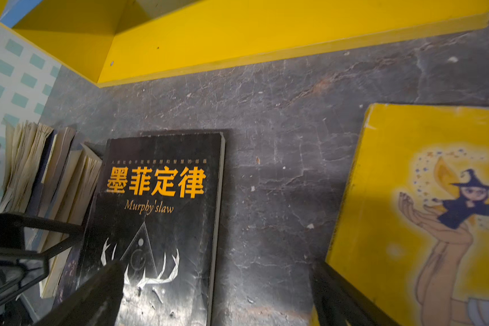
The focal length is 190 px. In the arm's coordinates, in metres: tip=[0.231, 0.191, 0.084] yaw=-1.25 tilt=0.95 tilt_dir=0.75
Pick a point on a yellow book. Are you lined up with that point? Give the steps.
Yellow book: at (421, 207)
Spot straight below the gripper: (261, 260)
Offset right in the image: about 0.099 m
Offset up in the image: about 0.029 m
Image right, in the arm's axes = (cos(yaw), sin(yaw)) = (cos(-1.25), sin(-1.25)) = (0.315, -0.949)
Image up, in the arm's axes = (-sin(yaw), cos(yaw)) = (0.949, 0.315)
Move = offset right * image right + offset up * image up = 0.099 * (0.315, -0.949) + 0.029 * (0.949, 0.315) = (0.059, -0.085) m
Goal = tip + move = (0.231, 0.191) + (0.059, -0.085) = (0.290, 0.106) m
Distance to move = sqrt(0.059^2 + (-0.085)^2) = 0.103 m
Lined up (within 0.02 m)? 0.103 >= 0.02, so no
